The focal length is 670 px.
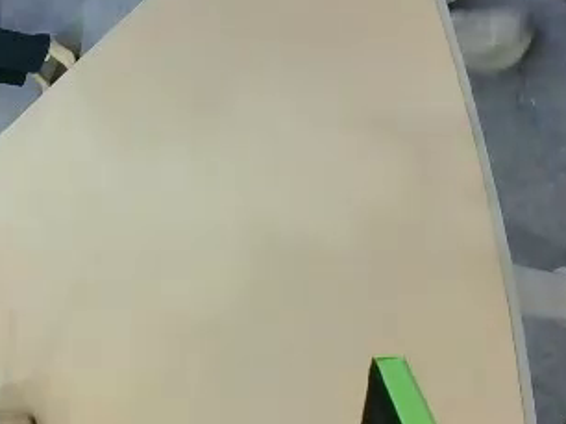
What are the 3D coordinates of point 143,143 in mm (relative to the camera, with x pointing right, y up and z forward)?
(-119, 59, 564)

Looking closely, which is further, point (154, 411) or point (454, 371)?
point (154, 411)

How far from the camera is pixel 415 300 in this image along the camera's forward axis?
0.359 m

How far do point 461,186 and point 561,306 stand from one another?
1.545 feet

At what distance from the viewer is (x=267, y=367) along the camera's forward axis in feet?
1.408

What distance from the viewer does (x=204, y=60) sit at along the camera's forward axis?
51.7 centimetres

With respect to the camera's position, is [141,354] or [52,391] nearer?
[141,354]

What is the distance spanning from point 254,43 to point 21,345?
1.409 ft

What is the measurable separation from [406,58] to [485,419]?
0.205 m

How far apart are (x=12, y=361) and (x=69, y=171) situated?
0.233 meters

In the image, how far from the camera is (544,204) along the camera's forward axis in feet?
3.676

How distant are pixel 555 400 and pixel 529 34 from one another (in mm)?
648

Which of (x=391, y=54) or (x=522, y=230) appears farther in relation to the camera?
(x=522, y=230)

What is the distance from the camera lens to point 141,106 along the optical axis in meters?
0.575

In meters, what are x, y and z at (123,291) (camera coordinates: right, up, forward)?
(-0.135, -0.068, 0.556)

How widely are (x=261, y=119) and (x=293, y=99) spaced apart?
0.031 m

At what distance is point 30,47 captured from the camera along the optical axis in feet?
8.080

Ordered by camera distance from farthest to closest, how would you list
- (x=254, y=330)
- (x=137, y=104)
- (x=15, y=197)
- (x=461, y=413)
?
(x=15, y=197), (x=137, y=104), (x=254, y=330), (x=461, y=413)

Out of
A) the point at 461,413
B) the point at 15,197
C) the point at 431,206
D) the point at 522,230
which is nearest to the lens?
the point at 461,413

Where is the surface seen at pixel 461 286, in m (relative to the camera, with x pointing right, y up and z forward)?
(0.094, -0.038, 0.341)

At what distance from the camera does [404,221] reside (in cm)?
37.1

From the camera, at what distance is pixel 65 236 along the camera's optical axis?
0.643m

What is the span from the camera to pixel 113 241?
1.888ft
